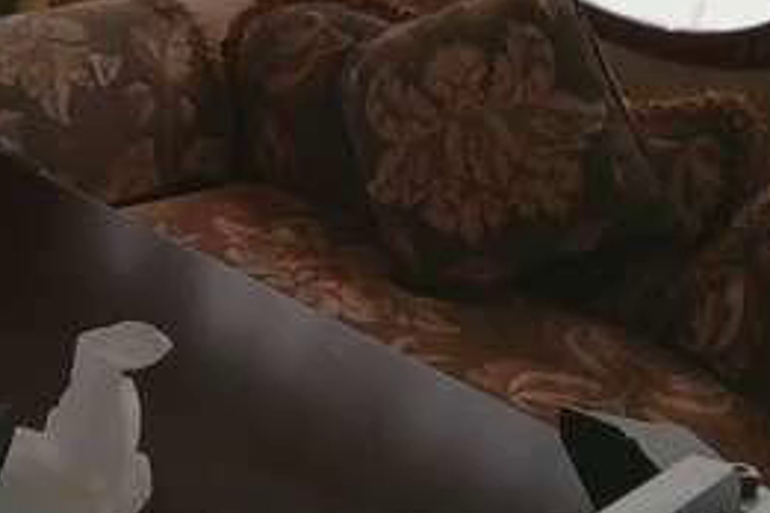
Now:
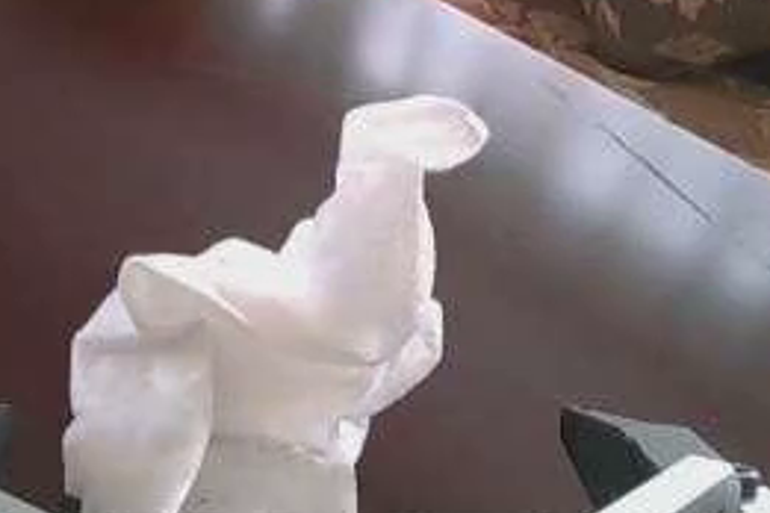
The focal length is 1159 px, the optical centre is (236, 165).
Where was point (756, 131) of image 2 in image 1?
[538, 338]
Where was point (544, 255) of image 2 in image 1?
[254, 432]
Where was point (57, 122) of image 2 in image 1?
out of view
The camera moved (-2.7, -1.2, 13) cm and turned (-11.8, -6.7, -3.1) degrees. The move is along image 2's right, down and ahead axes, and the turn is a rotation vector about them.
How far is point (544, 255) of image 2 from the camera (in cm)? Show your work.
Match in image 1: (254, 432)
Lens distortion: small
Corrected for the turn = (254, 432) rotated by (11.8, 6.7, 3.1) degrees = (381, 194)
Parallax in x = 381 - 544 = -163 px
Pixels from centre = 381 - 236 = 145 px
Depth = (focal length * move right - pixels from centre * move ahead) / parallax = (1159 * (-2.7) - 145 * 13) / (-163) = (-3129.3 - 1885) / (-163) = -5014.3 / (-163) = 30.8 cm
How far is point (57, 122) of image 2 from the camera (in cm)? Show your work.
Match in image 1: out of view, so can't triangulate
Depth by eye ~ 32.0 cm
